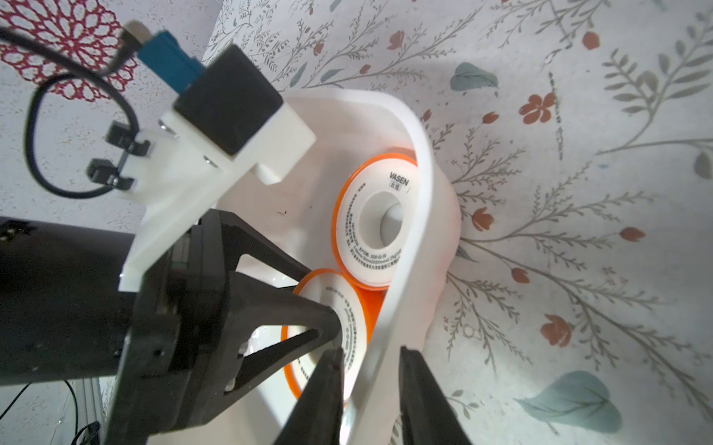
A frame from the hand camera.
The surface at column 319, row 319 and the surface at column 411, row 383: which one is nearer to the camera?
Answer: The surface at column 411, row 383.
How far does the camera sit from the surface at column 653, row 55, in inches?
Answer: 4.4 in.
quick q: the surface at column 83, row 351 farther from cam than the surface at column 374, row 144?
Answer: No.
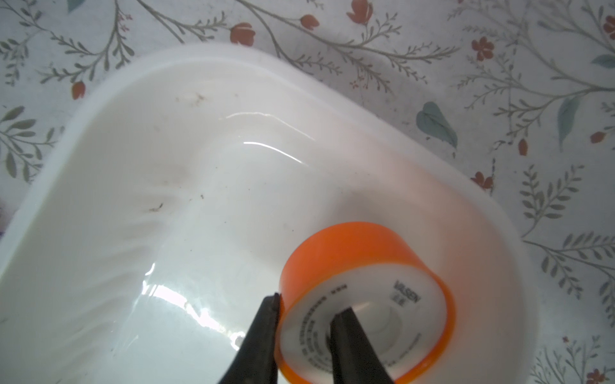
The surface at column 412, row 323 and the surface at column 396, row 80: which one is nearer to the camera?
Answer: The surface at column 412, row 323.
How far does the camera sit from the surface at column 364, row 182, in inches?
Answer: 5.3 in.
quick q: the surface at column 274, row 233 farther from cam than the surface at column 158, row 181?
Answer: Yes.
